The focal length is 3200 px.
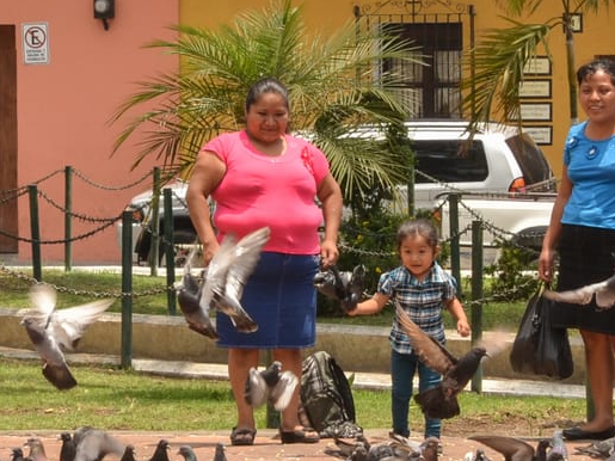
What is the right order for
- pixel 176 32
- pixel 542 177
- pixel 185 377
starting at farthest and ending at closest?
1. pixel 176 32
2. pixel 542 177
3. pixel 185 377

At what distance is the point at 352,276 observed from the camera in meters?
17.0

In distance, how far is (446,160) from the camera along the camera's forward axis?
34.2m

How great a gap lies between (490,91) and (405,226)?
41.5 feet

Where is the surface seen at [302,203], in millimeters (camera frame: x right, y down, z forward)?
(-23, -131, 15631)

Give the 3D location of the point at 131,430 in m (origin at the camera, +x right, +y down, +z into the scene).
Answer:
(-0.99, 1.13, 18.08)

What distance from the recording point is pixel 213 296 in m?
14.7

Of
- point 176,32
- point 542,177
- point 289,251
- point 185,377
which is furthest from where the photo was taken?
point 176,32

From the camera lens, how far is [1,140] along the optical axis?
41.7m

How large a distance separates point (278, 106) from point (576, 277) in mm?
1663

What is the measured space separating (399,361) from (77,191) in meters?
25.3

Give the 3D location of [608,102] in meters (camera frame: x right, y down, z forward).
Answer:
(1.43, -0.61, 15.16)

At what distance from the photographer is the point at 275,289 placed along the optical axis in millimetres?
15662

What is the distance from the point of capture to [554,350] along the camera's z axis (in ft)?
51.9

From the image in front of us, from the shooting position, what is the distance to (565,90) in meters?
40.8

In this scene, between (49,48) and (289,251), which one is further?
(49,48)

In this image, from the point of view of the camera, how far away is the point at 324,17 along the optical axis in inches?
1613

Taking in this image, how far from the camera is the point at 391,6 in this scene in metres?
41.0

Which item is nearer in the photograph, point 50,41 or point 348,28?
point 348,28

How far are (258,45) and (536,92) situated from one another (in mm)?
16745

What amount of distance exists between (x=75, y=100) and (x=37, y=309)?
26.4 m

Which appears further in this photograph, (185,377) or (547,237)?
(185,377)

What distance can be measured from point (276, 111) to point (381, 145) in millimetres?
10768
